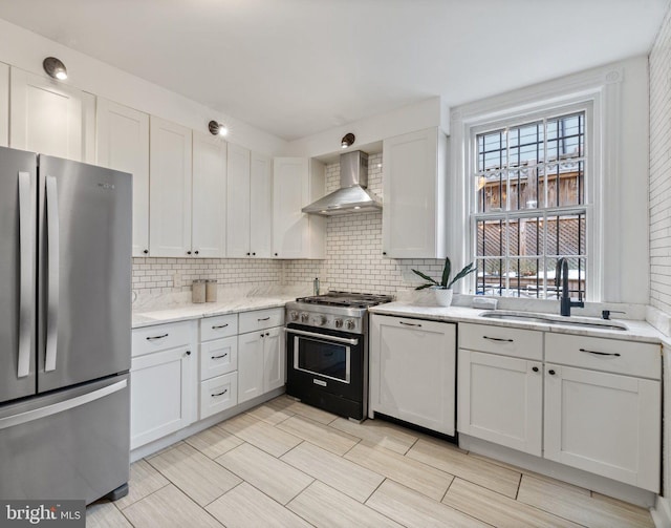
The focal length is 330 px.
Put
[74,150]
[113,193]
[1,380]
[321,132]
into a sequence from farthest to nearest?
1. [321,132]
2. [74,150]
3. [113,193]
4. [1,380]

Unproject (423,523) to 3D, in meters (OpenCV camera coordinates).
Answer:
(0.46, 1.37, 1.75)

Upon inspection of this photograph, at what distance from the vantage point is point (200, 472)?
2.15m

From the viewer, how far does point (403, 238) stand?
3166mm

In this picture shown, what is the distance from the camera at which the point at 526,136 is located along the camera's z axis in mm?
2965

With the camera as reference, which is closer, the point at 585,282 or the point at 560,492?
the point at 560,492

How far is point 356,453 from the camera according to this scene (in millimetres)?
2385

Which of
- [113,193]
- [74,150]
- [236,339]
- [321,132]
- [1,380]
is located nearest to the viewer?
[1,380]

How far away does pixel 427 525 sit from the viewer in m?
1.74

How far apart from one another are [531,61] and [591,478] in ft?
9.20

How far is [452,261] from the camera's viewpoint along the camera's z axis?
3139 mm

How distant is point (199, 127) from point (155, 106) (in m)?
0.40

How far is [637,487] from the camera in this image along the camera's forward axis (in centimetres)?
188

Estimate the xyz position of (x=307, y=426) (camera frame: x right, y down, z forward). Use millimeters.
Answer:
(-232, 1358, 2770)

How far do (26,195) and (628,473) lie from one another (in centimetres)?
346

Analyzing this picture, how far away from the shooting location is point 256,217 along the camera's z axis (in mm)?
3580

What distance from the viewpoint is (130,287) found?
1.98m

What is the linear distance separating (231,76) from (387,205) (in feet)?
5.70

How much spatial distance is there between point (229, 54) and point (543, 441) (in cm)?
336

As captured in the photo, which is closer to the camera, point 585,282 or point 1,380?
point 1,380

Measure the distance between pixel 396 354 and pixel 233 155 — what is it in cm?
247

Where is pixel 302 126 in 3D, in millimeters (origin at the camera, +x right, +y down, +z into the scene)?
(-360, -1496, 3609)
